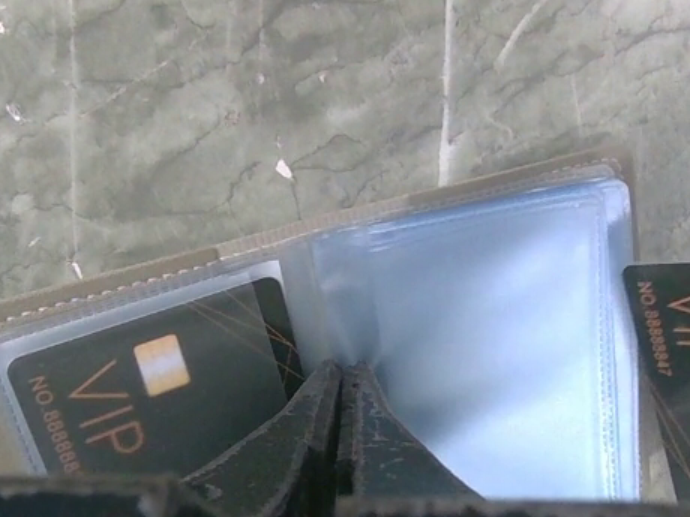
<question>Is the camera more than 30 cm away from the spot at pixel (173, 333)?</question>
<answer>nope</answer>
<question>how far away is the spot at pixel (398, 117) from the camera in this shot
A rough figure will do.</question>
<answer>about 15 cm</answer>
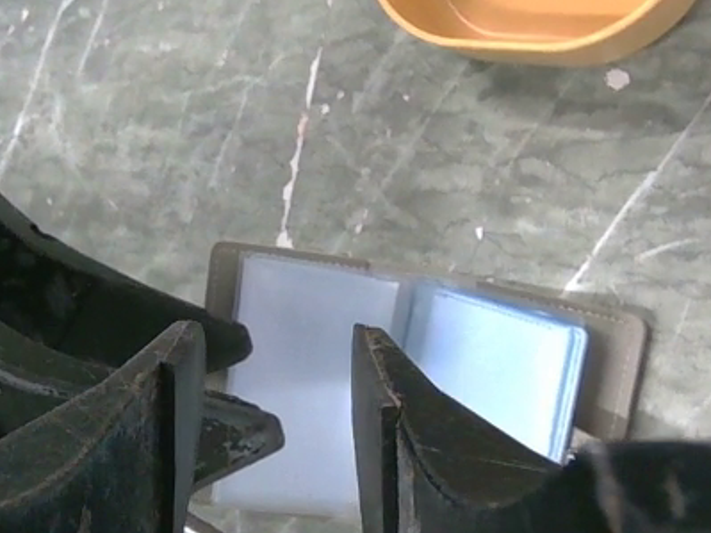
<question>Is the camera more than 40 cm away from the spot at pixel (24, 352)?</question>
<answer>nope</answer>
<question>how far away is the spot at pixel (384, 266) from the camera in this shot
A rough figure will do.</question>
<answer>about 30 cm</answer>
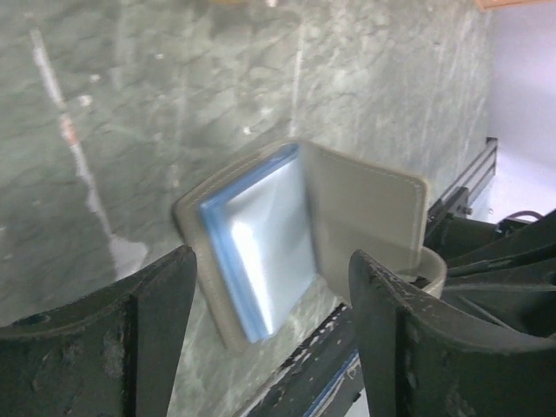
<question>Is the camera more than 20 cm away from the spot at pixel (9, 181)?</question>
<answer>nope</answer>
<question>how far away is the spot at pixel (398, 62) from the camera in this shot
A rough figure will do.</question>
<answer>about 31 cm</answer>
